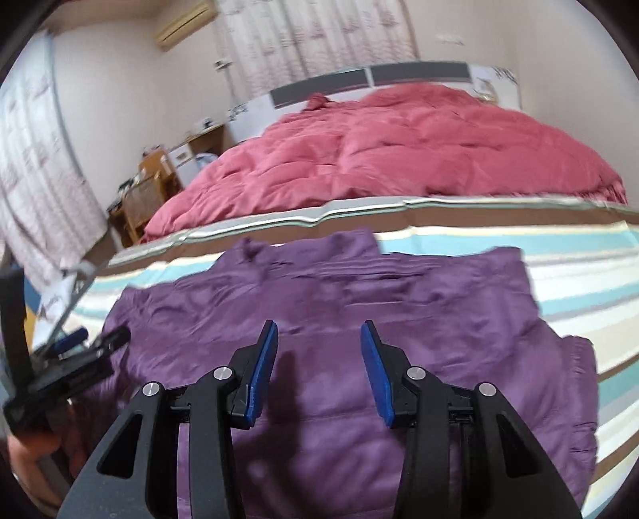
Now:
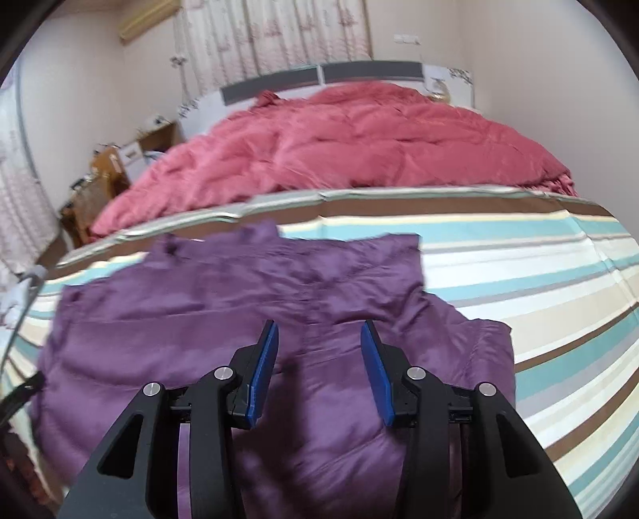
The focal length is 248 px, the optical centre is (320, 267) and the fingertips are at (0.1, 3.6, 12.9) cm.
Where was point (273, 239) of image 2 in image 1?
[371, 250]
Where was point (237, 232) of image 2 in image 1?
[326, 239]
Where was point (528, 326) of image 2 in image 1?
[601, 341]
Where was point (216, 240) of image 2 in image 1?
[301, 247]
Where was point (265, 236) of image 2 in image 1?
[363, 245]
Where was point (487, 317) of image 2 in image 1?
[575, 334]
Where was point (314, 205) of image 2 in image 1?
[397, 211]
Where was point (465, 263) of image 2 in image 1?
[550, 277]
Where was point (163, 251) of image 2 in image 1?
[241, 256]
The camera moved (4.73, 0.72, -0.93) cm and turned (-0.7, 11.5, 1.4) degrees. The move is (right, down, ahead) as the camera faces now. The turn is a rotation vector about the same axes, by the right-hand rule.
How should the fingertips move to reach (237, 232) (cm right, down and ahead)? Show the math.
In image 1: (326, 239)
Lens distortion: too large to triangulate
Estimated depth ≈ 26.5 cm
Right of the camera ≈ -9.4 cm
Down from the camera ≈ -4.0 cm
From the fingertips = (right, down, depth) − fingertips = (-9.4, -4.0, 26.5) − (0.1, 3.6, 12.9) = (-9.5, -7.6, 13.6) cm
Is that point where the fingertips would close? no
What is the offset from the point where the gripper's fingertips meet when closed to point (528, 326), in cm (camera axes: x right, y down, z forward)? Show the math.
In image 1: (601, 341)
Lens distortion: too large to triangulate
Estimated depth ≈ 16.1 cm
Right of the camera ≈ 18.9 cm
Down from the camera ≈ 5.3 cm
From the fingertips = (right, down, depth) − fingertips = (18.9, 5.3, 16.1) − (0.1, 3.6, 12.9) = (18.8, 1.7, 3.2) cm
Is that point where the fingertips would close? no
